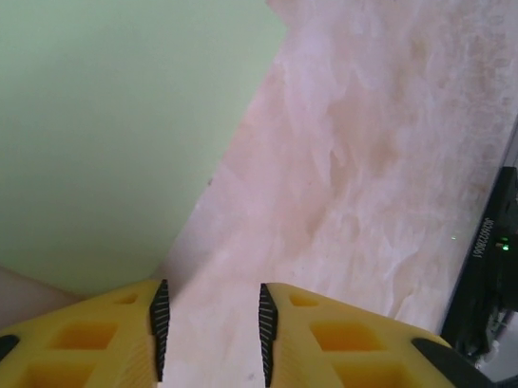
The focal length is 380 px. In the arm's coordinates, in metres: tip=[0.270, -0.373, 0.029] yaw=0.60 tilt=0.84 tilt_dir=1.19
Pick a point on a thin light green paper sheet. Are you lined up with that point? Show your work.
Thin light green paper sheet: at (76, 103)
Spot straight below the gripper: (182, 286)
Offset right in the picture ≈ -0.029 m
Offset up in the picture ≈ 0.048 m
Picture right, in the arm's axes = (cos(yaw), sin(yaw)) = (cos(0.60), sin(0.60)) = (0.825, 0.565)
Picture up, in the arm's axes = (-sin(yaw), cos(yaw)) = (-0.565, 0.825)
Move = offset right × picture right + offset up × picture up = -0.029 × (0.825, 0.565) + 0.048 × (-0.565, 0.825) = (-0.051, 0.023) m
New position = tip + move = (0.270, -0.373) + (-0.051, 0.023) = (0.219, -0.350) m
Distance to move = √((-0.051)² + 0.023²) = 0.056 m
Lined up (within 0.02 m)? 0.056 ≥ 0.02, so no
